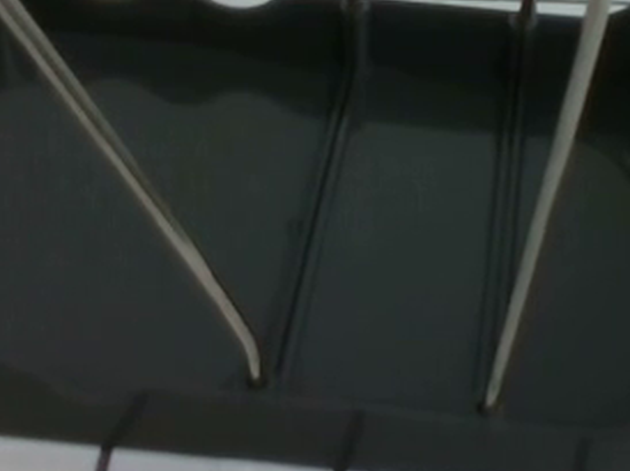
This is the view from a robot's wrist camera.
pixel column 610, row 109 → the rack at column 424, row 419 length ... 13.3 cm
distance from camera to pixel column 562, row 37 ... 38.6 cm
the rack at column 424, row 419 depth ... 28.3 cm
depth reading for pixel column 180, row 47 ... 39.6 cm
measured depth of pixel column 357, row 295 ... 33.5 cm
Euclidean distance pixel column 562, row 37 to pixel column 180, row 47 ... 10.7 cm
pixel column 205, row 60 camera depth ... 39.4 cm
